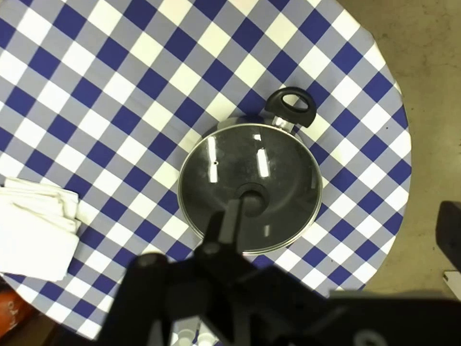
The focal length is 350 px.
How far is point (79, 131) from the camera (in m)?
0.666
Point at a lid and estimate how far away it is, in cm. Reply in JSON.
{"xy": [250, 164], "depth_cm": 64.0}
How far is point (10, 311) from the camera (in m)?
1.511
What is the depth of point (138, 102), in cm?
64.8
